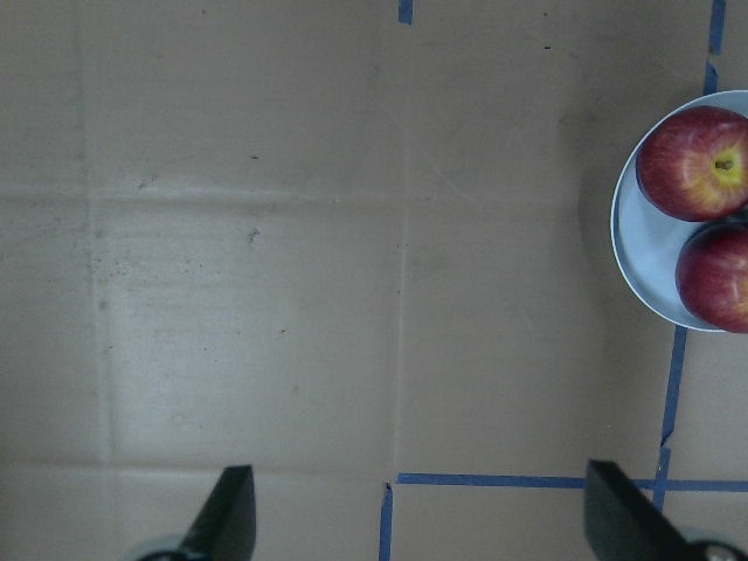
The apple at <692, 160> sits 31 centimeters from the gripper's fingertips.
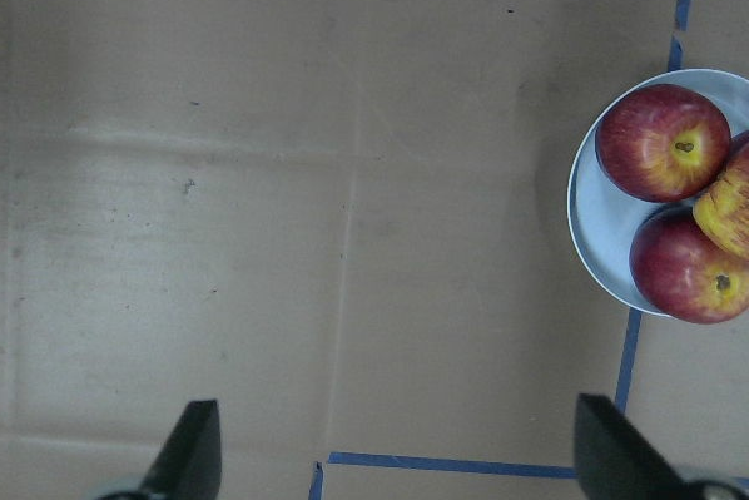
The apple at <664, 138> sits 29 centimeters from the gripper's fingertips.
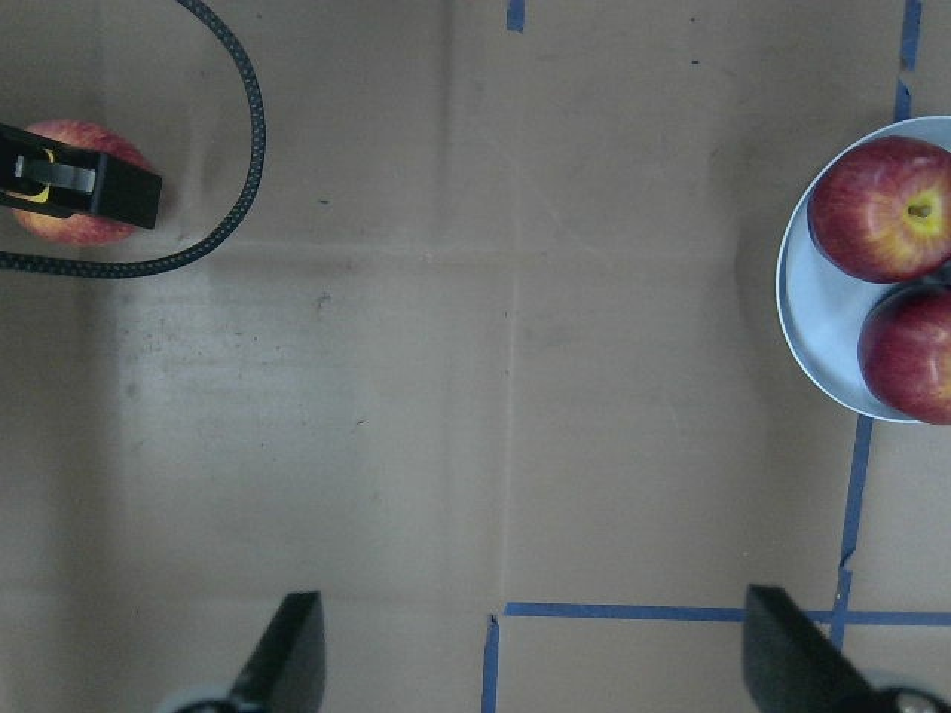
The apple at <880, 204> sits 31 centimeters from the gripper's fingertips.
